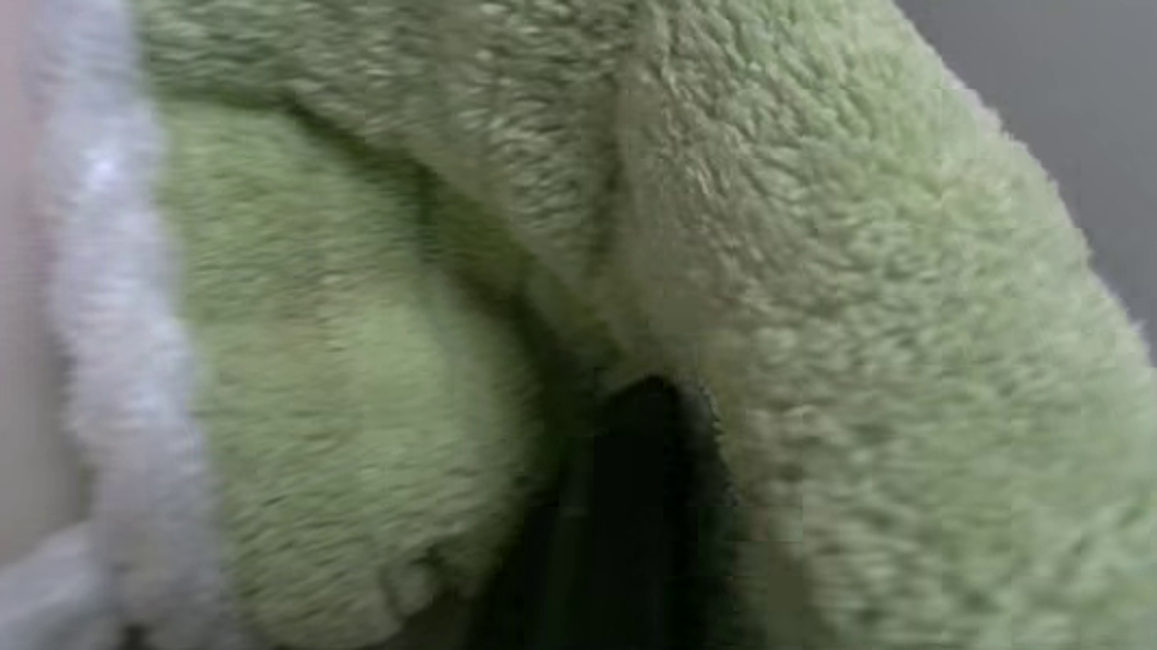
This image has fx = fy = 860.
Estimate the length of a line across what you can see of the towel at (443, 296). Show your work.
Real size: about 9.5 cm
Edge pixels: (54, 265), (1149, 354)
Apparent size = sqrt((1149 - 54)^2 + (354 - 265)^2) = 1099 px
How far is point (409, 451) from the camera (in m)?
0.087
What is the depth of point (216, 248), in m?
0.082
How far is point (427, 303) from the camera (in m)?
0.094
